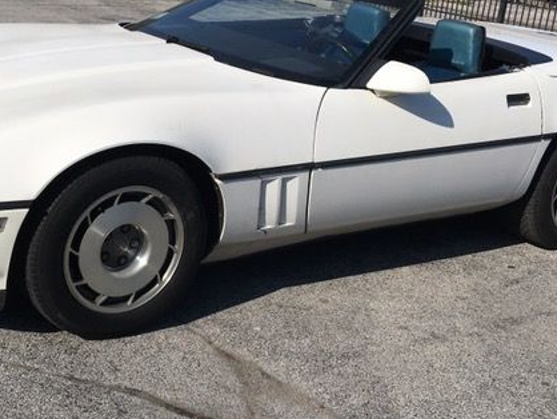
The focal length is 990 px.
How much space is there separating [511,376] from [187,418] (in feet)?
4.41

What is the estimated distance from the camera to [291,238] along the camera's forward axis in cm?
408

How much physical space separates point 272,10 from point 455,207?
130 cm

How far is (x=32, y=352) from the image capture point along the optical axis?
347cm

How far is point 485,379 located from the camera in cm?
379

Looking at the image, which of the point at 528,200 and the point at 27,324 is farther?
the point at 528,200

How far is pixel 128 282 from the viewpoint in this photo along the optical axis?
362 cm

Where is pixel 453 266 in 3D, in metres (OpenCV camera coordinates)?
(0.87, 0.28, 4.94)

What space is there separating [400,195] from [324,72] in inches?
25.0

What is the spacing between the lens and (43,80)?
374 cm

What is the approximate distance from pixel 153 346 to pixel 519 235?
243 centimetres

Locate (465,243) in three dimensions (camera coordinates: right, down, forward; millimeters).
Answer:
(993, 180, 5299)

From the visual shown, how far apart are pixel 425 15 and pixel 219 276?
13.1 meters

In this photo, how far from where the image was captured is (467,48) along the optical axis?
479 centimetres

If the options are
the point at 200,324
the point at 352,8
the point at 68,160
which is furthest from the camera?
the point at 352,8

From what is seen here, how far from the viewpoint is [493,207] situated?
496cm

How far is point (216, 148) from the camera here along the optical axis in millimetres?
3692

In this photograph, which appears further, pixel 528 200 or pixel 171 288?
pixel 528 200

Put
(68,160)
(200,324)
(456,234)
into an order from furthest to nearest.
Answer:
(456,234), (200,324), (68,160)

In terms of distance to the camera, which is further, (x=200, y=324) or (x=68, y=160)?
(x=200, y=324)

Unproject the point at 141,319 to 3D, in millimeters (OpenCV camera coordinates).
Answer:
(-514, 414, 3699)

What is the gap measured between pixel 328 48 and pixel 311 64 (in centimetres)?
18

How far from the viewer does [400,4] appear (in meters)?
4.63
